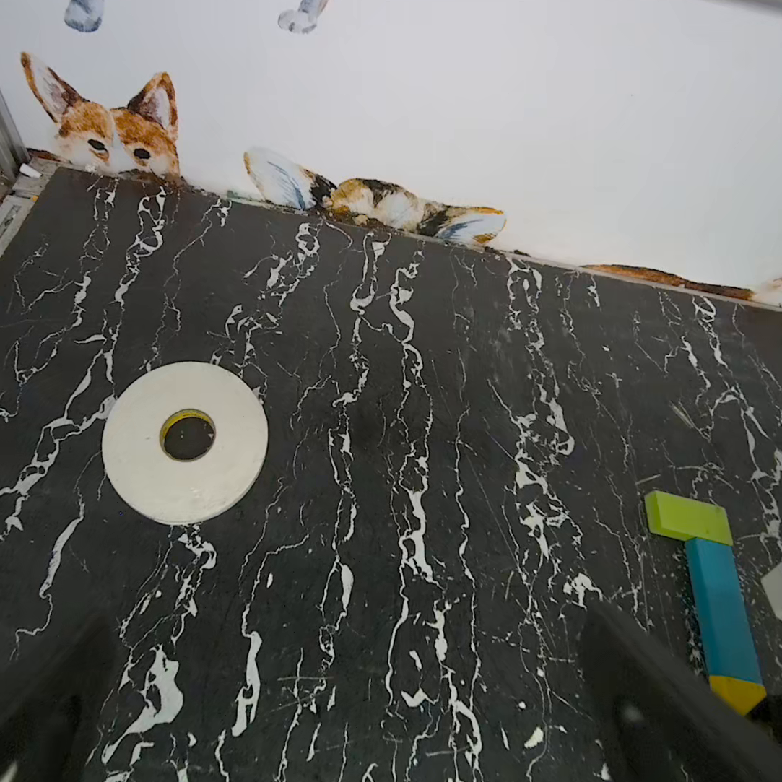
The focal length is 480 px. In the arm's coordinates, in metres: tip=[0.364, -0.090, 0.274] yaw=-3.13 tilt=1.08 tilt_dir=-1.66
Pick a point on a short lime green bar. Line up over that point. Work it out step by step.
Short lime green bar: at (687, 515)
Where the gripper would land: (274, 686)
Gap right in the image ~ 0.319 m
Gap up in the image ~ 0.109 m
Image right, in the arm's axes = (cos(yaw), sin(yaw)) = (cos(-3.13), sin(-3.13)) = (-1.000, -0.012)
Image up, in the arm's axes = (-sin(yaw), cos(yaw)) = (0.012, -1.000)
Move = gap right * image right + gap up * image up = 0.319 * (-1.000, -0.012) + 0.109 * (0.012, -1.000) = (-0.318, -0.113) m
Target = tip + move = (0.364, -0.090) + (-0.318, -0.113) = (0.046, -0.203) m
Distance to move = sqrt((-0.318)**2 + (-0.113)**2) = 0.337 m
Lined up already (within 0.02 m)? 0.337 >= 0.02, so no
